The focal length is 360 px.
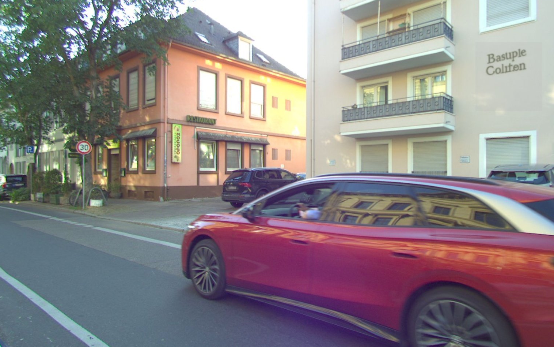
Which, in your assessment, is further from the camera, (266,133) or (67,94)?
(266,133)

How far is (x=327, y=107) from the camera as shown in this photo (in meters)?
17.8

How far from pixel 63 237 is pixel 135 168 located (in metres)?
12.6

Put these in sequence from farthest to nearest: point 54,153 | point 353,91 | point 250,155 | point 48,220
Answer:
point 54,153 → point 250,155 → point 353,91 → point 48,220

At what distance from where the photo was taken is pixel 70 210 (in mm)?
16724

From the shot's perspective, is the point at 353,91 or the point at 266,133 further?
the point at 266,133

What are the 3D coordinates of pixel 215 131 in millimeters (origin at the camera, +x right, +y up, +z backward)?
(-3637, 2457, -21897)

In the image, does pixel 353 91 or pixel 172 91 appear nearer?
pixel 353 91

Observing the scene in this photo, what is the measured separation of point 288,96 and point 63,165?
19.3 m

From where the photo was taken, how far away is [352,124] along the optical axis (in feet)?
50.6

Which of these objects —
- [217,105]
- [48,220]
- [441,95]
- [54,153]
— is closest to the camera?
[48,220]

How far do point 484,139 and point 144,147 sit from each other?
1676 centimetres

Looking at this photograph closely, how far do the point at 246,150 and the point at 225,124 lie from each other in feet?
7.35

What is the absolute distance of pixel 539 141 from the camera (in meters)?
11.8

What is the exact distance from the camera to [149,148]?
67.5 ft

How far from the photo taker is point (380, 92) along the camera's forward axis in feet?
53.2

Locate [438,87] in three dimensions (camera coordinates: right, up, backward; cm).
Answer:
(652, 336, -1439)

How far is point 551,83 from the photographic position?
37.9 feet

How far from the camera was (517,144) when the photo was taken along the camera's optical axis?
1230 centimetres

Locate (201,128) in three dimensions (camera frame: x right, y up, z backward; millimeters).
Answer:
(-4298, 2518, -21148)

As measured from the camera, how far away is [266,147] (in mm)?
24998

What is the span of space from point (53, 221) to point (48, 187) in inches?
308

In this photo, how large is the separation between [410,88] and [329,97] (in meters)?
4.12
